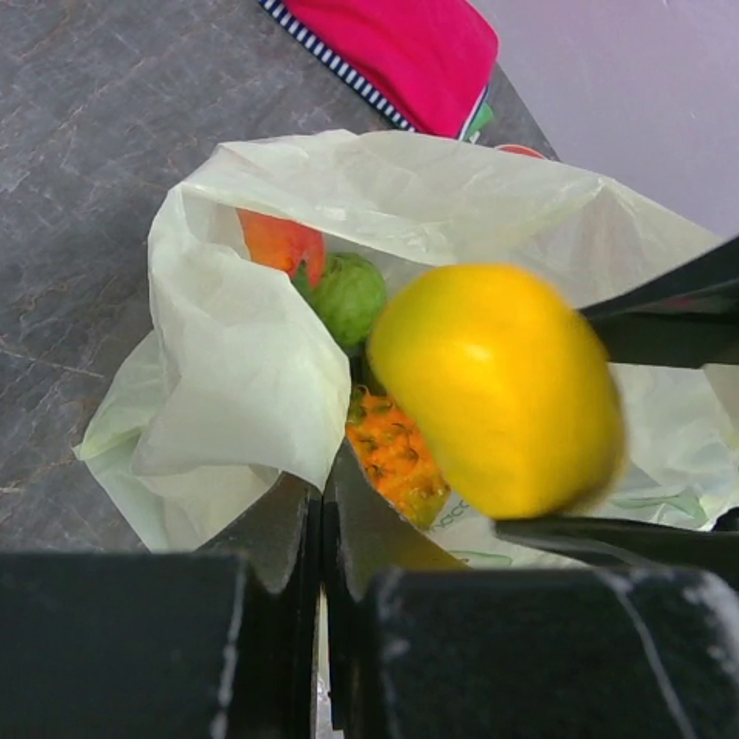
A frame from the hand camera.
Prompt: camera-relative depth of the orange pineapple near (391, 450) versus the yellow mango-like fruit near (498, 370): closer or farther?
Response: Farther

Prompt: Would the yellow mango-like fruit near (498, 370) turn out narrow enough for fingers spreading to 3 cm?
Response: No

